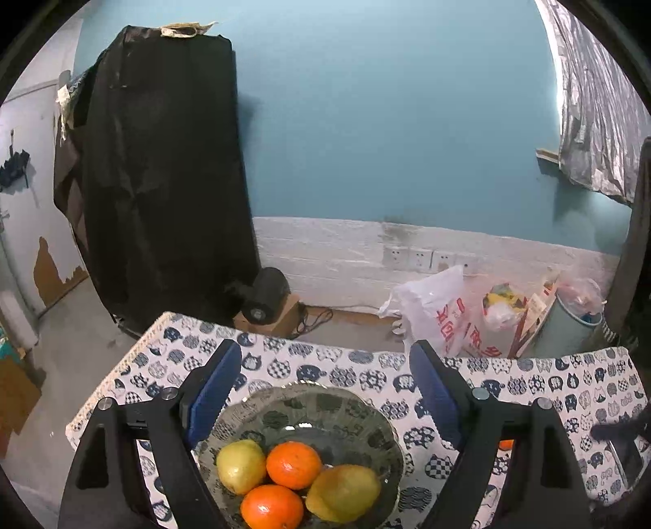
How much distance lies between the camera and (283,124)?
0.714 metres

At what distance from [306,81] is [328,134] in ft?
0.660

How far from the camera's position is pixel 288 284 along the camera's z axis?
3.401 ft

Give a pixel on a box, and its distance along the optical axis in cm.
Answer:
(288,318), 94.7 cm

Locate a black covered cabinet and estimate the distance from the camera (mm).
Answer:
[163,171], 495 mm

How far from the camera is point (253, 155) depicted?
0.799m

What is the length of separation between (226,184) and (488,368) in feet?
2.821

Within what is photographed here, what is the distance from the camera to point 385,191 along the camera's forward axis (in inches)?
29.40

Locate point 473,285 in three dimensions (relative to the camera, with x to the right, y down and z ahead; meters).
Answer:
(0.536, 0.038, 0.781)

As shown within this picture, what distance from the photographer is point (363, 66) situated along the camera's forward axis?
0.551 m

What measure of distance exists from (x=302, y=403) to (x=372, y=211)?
2.089 ft

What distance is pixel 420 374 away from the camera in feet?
0.325

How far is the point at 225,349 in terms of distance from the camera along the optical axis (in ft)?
0.333

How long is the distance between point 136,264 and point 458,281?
3.190 feet

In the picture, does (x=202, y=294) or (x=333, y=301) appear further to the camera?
(x=333, y=301)

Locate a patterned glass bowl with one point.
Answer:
(326, 407)

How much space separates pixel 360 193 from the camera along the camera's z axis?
77.4 centimetres

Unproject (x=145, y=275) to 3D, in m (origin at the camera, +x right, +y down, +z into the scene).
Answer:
(-0.477, 0.002, 0.543)

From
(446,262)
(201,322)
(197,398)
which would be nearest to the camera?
(197,398)

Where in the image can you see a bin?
(570, 322)

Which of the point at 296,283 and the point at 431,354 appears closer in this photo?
the point at 431,354
